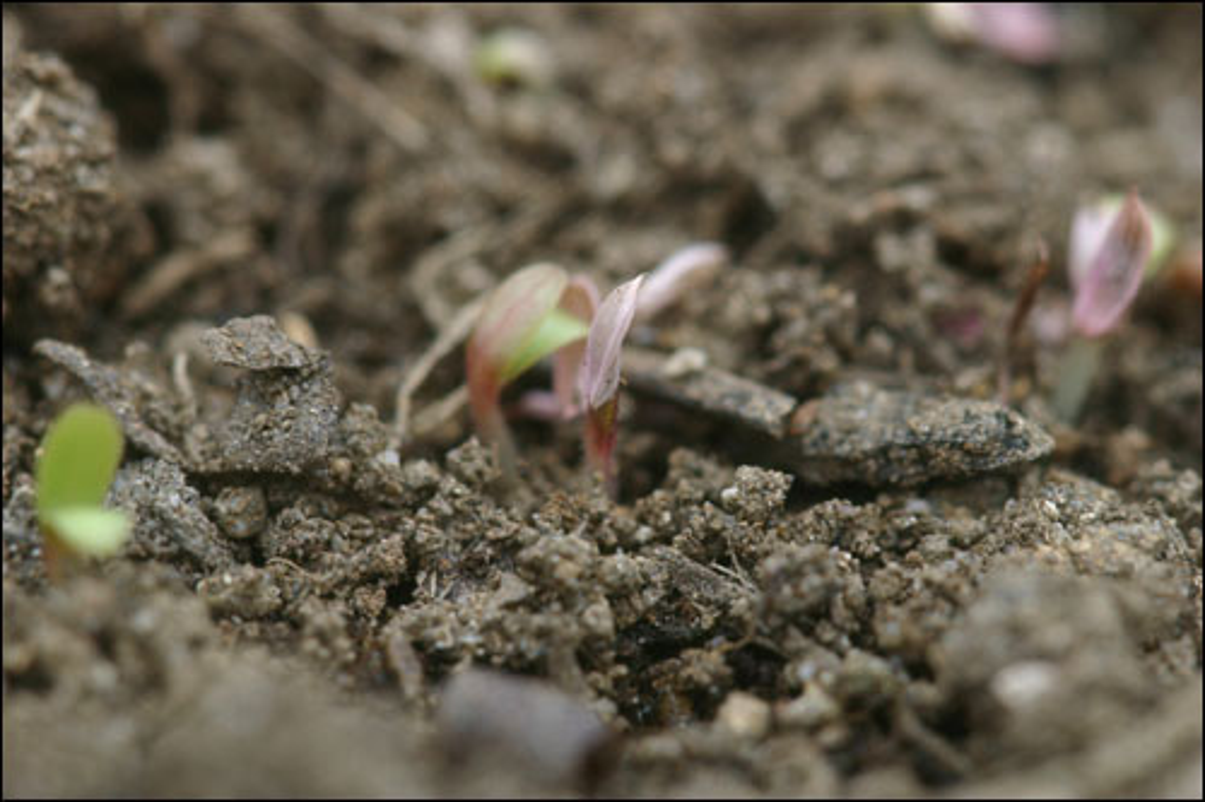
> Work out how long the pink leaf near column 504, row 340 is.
0.4 inches
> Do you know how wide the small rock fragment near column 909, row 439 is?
0.2 inches
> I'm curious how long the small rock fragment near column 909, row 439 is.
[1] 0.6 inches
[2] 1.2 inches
1
